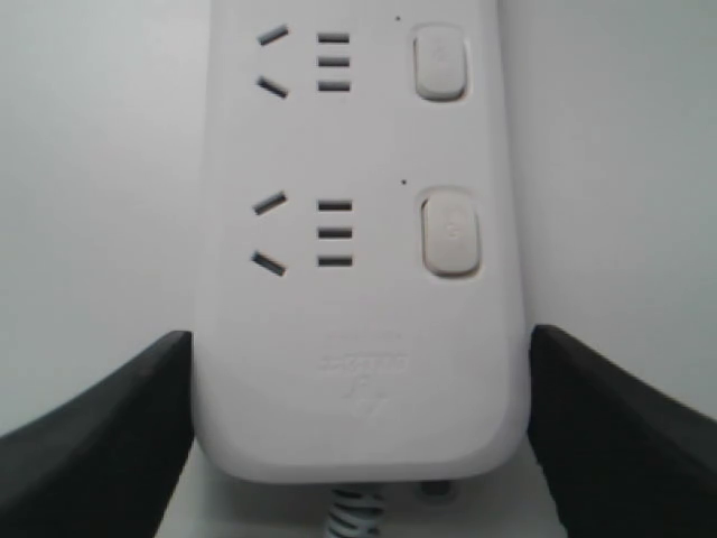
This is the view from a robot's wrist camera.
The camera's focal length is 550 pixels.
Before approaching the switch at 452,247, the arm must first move 1.7 cm right and 3.3 cm up.
